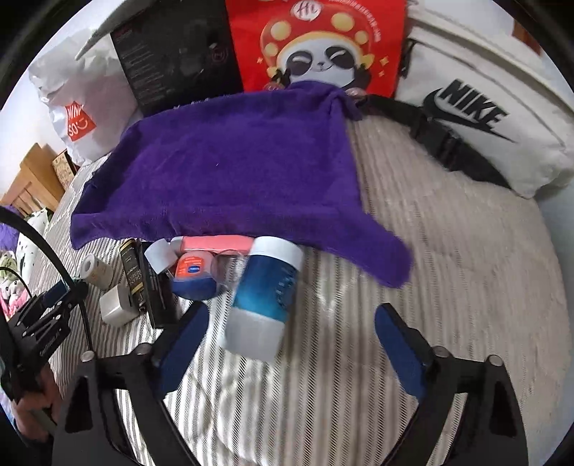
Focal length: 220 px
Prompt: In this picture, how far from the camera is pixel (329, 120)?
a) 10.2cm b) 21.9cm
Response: b)

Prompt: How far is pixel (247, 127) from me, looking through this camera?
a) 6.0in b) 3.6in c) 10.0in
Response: c)

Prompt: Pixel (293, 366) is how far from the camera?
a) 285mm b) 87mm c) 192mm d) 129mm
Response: d)

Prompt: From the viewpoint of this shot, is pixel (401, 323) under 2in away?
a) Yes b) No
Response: b)

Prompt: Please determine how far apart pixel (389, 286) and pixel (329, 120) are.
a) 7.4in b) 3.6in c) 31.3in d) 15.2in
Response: a)

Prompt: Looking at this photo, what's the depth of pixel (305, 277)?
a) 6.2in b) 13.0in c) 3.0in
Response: a)

